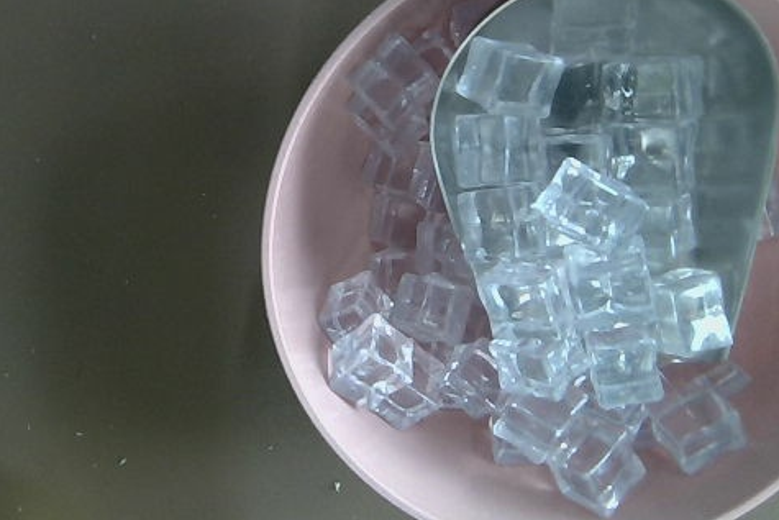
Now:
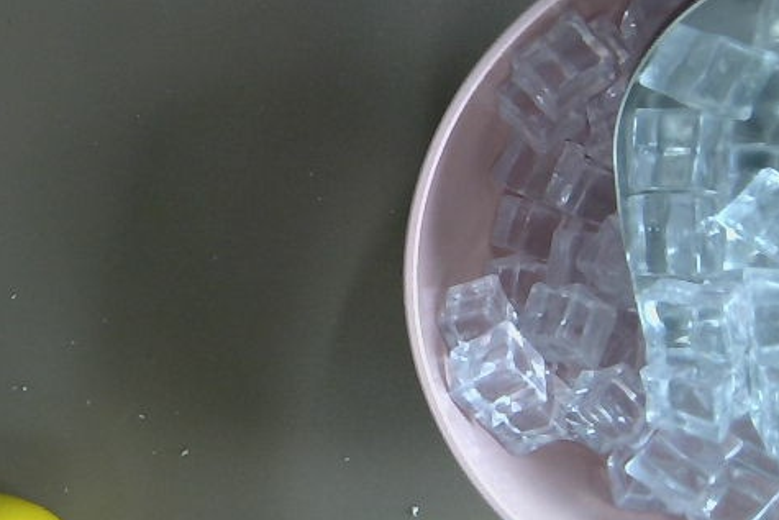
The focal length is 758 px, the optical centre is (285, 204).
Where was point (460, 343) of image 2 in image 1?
[342, 336]
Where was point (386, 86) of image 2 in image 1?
[261, 105]
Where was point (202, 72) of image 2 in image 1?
[91, 113]
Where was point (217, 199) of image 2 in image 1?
[121, 227]
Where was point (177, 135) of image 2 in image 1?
[76, 173]
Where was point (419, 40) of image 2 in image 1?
[286, 59]
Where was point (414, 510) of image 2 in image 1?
[336, 486]
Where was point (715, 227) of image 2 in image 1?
[534, 213]
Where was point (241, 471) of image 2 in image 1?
[177, 471]
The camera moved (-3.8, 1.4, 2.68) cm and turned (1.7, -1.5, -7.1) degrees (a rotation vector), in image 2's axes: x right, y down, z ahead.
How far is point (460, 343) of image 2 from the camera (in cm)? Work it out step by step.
Same point in image 1: (342, 336)
Lens distortion: small
Without the rotation = (342, 336) rotated by (-1.7, 1.5, 7.1) degrees = (344, 367)
Parallax in x = 344 - 460 = -116 px
Pixels from centre = 344 - 285 = 59 px
Depth = (focal length * move right - pixels from centre * move ahead) / parallax = (758 * (-3.8) - 59 * 2.68) / (-116) = (-2880.4 - 158.12) / (-116) = -3038.52 / (-116) = 26.2 cm
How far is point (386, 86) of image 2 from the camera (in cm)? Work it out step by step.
Same point in image 1: (261, 105)
Lens distortion: small
Without the rotation = (261, 105) rotated by (-1.7, 1.5, 7.1) degrees = (292, 127)
Parallax in x = 292 - 386 = -94 px
Pixels from centre = 292 - 285 = 7 px
Depth = (focal length * move right - pixels from centre * move ahead) / parallax = (758 * (-3.8) - 7 * 2.68) / (-94) = (-2880.4 - 18.76) / (-94) = -2899.16 / (-94) = 30.8 cm
